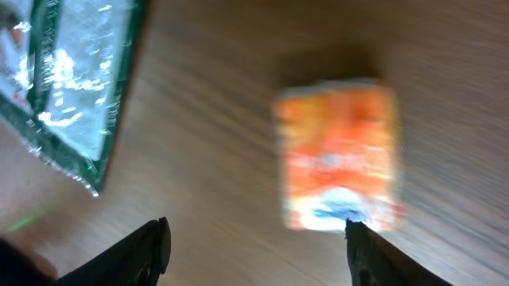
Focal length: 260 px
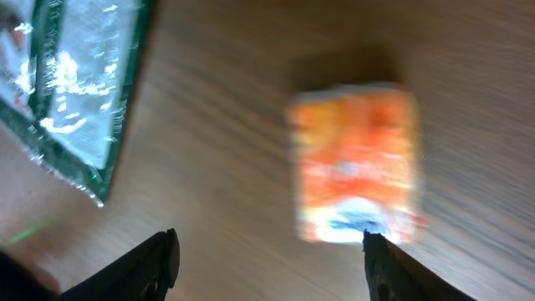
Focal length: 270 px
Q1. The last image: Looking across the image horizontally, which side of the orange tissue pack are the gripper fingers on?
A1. Left

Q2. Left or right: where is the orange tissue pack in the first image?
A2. Right

